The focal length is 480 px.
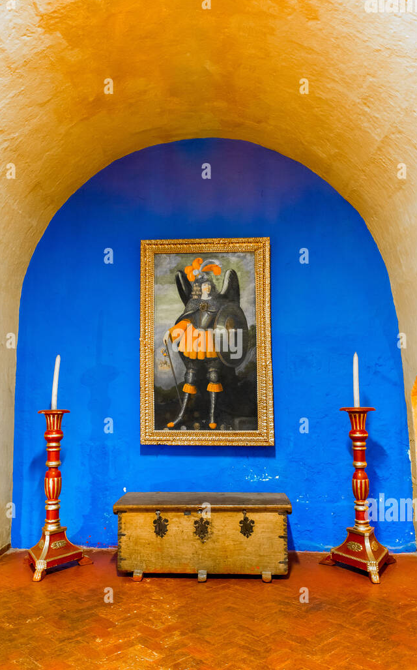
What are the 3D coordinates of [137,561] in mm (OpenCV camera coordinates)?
(-578, 1835, 3800)

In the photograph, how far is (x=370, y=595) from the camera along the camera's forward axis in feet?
11.2

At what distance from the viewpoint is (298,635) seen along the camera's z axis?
2.82 meters

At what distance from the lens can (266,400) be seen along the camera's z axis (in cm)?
454

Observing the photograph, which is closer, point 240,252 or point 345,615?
point 345,615

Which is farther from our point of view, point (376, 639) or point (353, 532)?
point (353, 532)

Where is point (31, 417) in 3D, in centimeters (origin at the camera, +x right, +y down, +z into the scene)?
(-176, 82, 477)

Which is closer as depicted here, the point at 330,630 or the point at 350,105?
the point at 330,630

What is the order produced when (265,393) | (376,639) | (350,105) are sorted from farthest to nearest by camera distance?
(265,393)
(350,105)
(376,639)

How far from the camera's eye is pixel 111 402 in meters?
4.75

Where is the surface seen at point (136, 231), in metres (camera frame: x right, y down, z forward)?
(-0.73, -1.04, 5.01)

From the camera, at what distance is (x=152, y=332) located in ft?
15.5

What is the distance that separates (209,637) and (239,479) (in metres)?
1.81

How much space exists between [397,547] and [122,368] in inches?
121

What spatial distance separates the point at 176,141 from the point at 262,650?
459 centimetres

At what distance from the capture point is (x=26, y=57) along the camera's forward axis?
3.25 meters

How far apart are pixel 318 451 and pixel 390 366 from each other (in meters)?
1.07

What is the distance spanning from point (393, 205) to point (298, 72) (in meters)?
1.28

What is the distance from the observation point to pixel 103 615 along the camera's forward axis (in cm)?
310

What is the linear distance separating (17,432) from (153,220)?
8.29ft

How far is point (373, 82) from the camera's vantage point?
3.36 metres

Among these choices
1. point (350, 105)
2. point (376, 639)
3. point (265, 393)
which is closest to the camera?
point (376, 639)

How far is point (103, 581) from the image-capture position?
3.72m
